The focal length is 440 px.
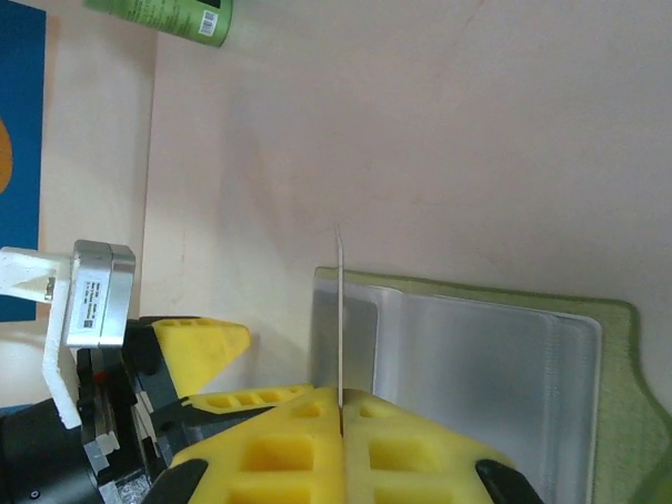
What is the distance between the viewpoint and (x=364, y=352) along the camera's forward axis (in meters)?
0.206

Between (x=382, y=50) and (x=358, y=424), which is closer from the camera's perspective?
(x=358, y=424)

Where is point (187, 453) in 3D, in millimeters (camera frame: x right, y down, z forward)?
(-23, 31, 67)

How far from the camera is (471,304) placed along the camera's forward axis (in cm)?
15.9

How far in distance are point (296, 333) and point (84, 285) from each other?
0.393ft

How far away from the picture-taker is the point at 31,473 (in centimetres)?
18.2

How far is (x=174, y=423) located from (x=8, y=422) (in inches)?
3.47

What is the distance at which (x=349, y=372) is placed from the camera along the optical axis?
21.7 centimetres

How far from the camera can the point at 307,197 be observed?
0.258 metres

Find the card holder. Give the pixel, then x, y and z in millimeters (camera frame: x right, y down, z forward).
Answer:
(482,356), at (51, 37, 152)

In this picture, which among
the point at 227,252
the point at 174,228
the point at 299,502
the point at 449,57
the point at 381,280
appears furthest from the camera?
the point at 174,228

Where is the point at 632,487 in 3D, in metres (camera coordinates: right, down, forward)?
(0.079, 0.063, 0.115)

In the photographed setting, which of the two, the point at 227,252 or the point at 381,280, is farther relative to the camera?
the point at 227,252

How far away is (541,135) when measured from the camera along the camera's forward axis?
0.140 m

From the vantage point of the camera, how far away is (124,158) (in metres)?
0.639

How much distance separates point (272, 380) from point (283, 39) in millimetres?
225

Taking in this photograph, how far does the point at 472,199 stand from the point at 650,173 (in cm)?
5.7

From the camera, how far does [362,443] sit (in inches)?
2.72
